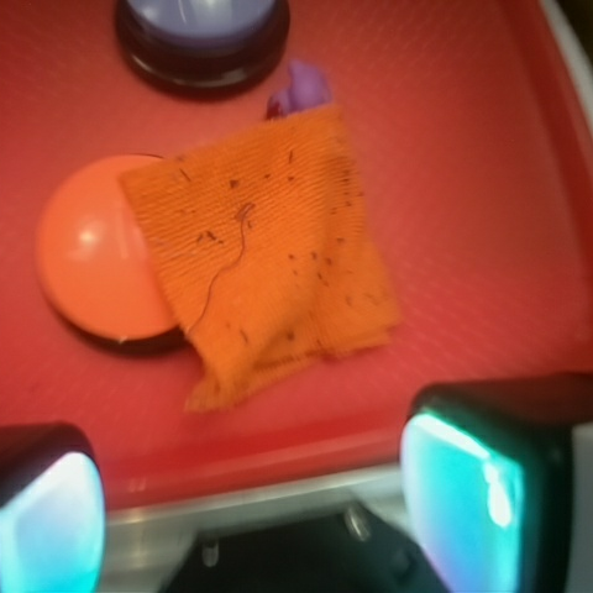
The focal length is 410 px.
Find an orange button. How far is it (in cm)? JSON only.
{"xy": [93, 261], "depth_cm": 15.2}
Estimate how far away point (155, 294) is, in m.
0.152
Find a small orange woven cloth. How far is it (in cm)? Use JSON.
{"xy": [264, 252], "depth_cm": 15.1}
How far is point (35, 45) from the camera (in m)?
0.197
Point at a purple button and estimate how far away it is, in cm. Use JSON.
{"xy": [201, 30], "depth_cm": 18.0}
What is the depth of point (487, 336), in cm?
20.0
